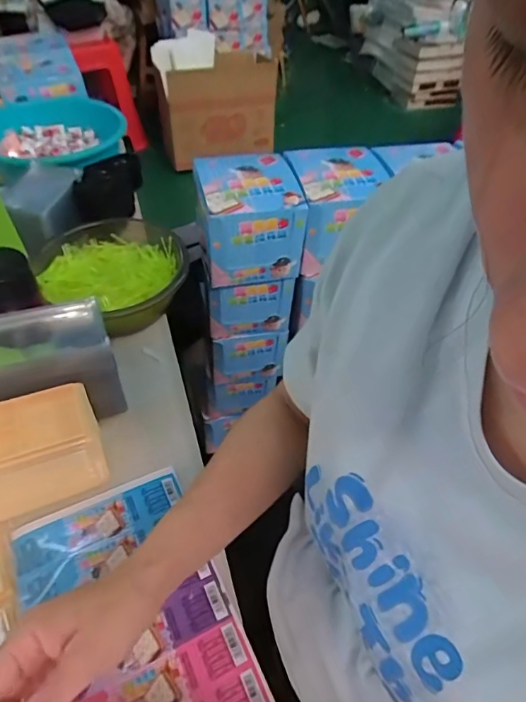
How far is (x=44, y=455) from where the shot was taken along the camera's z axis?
445 millimetres

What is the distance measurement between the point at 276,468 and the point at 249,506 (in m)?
0.044

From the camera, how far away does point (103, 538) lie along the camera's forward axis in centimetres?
47.2

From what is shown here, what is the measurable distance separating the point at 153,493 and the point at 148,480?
0.68 inches

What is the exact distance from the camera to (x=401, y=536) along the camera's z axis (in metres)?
0.270

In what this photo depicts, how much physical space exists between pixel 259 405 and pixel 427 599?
0.758 feet

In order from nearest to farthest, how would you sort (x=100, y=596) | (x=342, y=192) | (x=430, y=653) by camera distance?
(x=430, y=653)
(x=100, y=596)
(x=342, y=192)

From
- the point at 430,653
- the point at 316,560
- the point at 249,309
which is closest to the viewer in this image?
the point at 430,653

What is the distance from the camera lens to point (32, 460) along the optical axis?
442 mm

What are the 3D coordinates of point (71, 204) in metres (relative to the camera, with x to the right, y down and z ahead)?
(-0.322, -0.247, 0.781)

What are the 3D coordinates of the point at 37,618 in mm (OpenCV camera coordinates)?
(-143, 169, 294)

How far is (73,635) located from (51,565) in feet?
0.613

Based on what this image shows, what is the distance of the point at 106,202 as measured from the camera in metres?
0.856

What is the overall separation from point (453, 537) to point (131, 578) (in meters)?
0.216

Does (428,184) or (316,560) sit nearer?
(428,184)

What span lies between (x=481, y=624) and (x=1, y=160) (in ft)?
3.143

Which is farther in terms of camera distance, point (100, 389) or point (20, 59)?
point (20, 59)

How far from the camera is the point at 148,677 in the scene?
0.399m

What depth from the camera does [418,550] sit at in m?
0.263

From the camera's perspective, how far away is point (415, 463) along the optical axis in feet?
0.864

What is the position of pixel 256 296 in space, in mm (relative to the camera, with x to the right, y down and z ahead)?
(-12, -93, 800)

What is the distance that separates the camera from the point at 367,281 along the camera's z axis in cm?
28.0

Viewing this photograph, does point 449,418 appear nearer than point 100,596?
Yes
